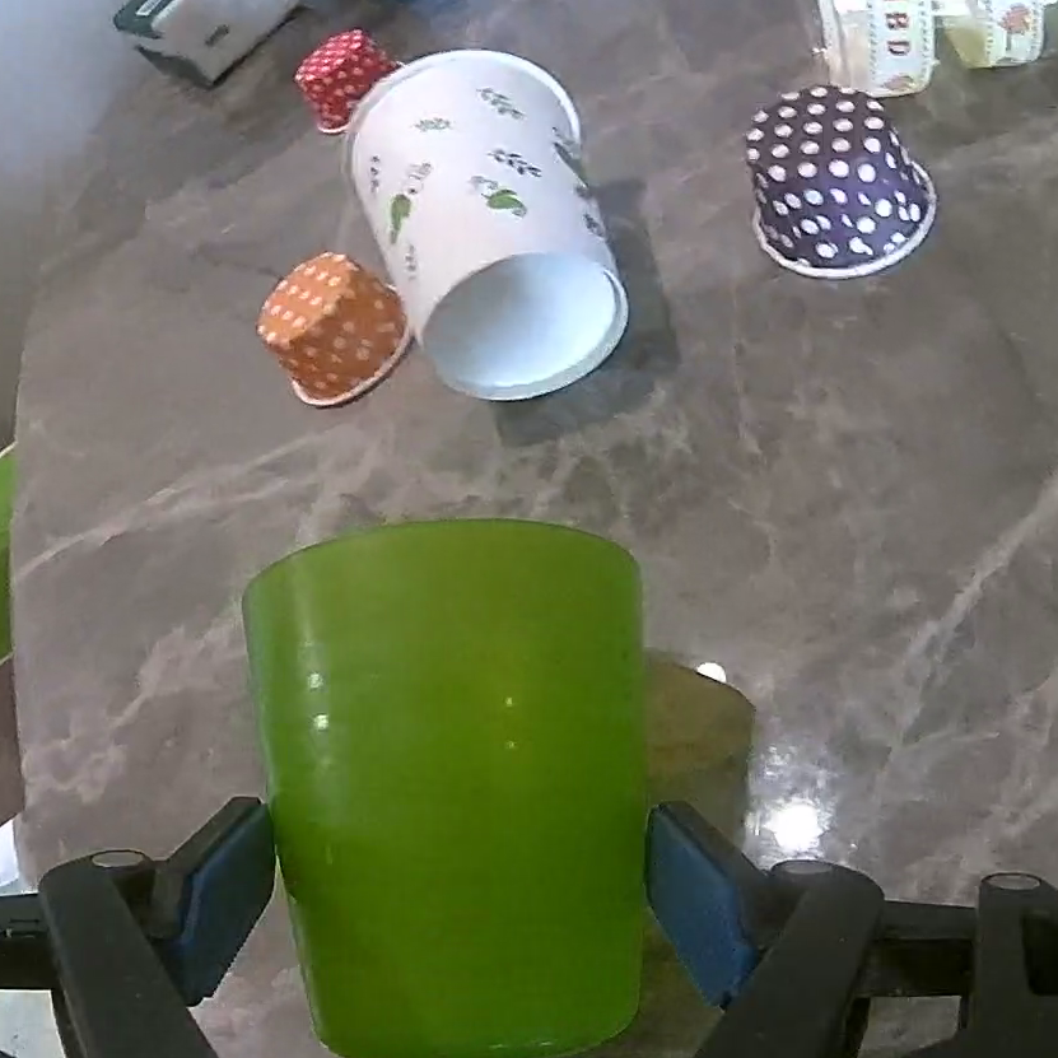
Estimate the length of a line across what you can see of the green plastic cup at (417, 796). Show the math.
Real size ≈ 5.2 cm
Edge pixels: (273, 809), (645, 778)
Apparent size = √((645 - 273)² + (809 - 778)²) = 373 px
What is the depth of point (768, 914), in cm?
9.3
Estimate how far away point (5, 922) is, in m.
0.087
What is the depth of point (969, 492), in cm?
17.6
